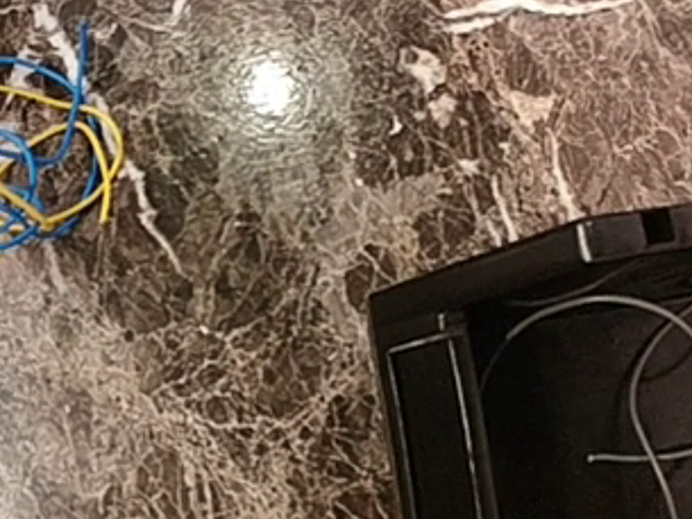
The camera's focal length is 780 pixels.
**Question:** Estimate depth: pixel [361, 447]. Answer in a sentence.
**Answer:** I'd estimate 0.213 m.

**Question:** From the camera, how far is pixel [105, 243]? Answer in a sentence.
**Answer:** The camera is 0.222 m from pixel [105, 243].

**Question:** From the camera, how far is pixel [416, 87]? Tell me briefly.
**Answer:** 0.239 m from the camera.

**Question:** Tell me the distance between pixel [361, 447] and pixel [128, 411]. Tell me briefly.
**Answer:** 0.066 m

**Question:** Is the gap between the camera and pixel [164, 62] smaller than 0.5 m?
**Answer:** yes

**Question:** What's the depth of pixel [674, 447] in this frame? Tell me briefly.
**Answer:** Estimated at 0.214 m.

**Question:** Please report the distance between the lens and pixel [128, 411]. Tell me briefly.
**Answer:** About 0.211 m.

**Question:** What distance separates pixel [23, 14] from the camera? Tell me briefly.
**Answer:** Depth: 0.237 m.

